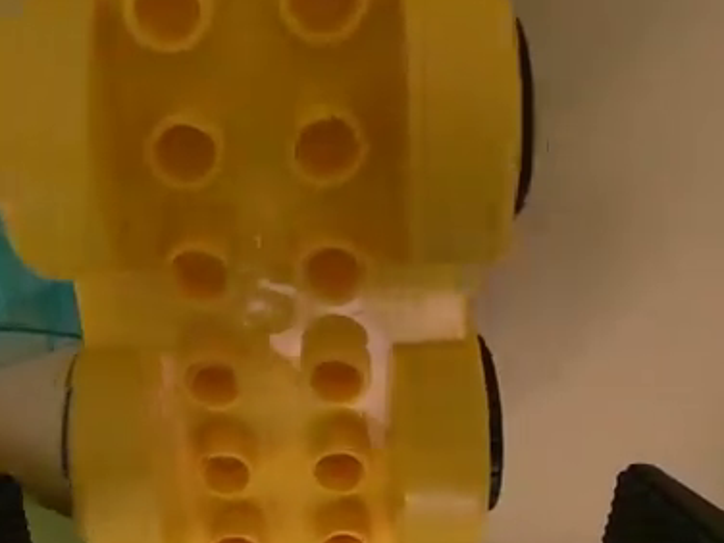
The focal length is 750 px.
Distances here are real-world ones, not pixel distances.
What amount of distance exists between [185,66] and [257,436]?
46 mm

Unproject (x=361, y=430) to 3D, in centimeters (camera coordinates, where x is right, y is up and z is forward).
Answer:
(0.0, -2.0, 9.5)

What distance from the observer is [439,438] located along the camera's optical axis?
9.3 centimetres

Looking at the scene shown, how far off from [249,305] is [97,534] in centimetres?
3.6

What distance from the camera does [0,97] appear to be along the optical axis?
0.071 metres

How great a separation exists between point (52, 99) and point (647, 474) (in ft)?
0.256

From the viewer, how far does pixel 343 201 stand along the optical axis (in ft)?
0.266

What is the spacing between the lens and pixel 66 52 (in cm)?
7.1

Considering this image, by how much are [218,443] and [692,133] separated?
0.080 meters

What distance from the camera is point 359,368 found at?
9.1 centimetres

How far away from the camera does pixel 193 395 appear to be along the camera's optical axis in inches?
3.54

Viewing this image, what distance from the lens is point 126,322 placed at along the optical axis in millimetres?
88

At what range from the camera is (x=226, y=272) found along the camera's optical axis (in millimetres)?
83

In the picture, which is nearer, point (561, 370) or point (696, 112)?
point (696, 112)

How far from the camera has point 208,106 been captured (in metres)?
0.076

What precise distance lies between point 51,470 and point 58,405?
1.6cm

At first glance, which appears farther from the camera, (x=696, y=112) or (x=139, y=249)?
(x=696, y=112)

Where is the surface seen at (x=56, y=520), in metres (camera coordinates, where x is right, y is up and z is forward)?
(-0.057, -0.047, 0.139)

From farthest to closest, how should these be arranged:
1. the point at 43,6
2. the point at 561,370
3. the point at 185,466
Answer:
the point at 561,370
the point at 185,466
the point at 43,6

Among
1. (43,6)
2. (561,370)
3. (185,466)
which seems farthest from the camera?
(561,370)

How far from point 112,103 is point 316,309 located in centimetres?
3.2

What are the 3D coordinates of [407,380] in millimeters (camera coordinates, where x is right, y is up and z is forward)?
(5, -13, 92)

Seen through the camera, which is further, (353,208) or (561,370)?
(561,370)
